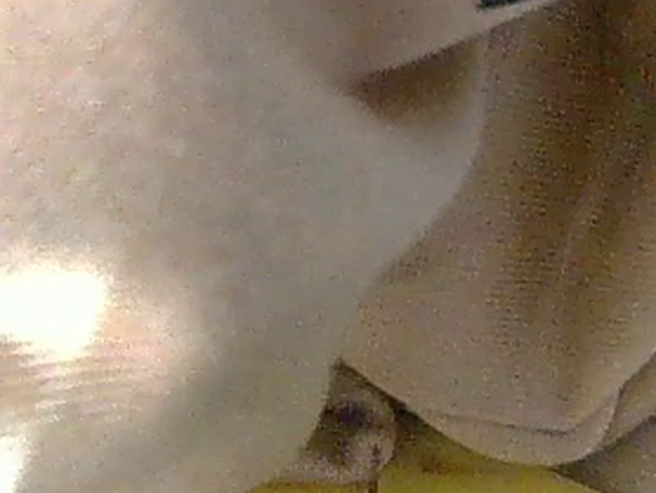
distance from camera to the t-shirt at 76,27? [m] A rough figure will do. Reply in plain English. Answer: Roughly 0.05 m from the viewpoint.
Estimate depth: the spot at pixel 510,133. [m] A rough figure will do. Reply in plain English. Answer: Estimated at 0.07 m.
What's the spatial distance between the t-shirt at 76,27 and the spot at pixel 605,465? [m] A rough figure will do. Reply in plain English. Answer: Close to 0.06 m.
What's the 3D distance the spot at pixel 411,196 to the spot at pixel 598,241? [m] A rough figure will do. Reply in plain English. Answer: That's roughly 0.02 m.
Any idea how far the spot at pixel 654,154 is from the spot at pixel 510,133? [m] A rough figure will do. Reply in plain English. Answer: I'd say 0.01 m.
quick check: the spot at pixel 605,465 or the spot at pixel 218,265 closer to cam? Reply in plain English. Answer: The closer one is the spot at pixel 218,265.
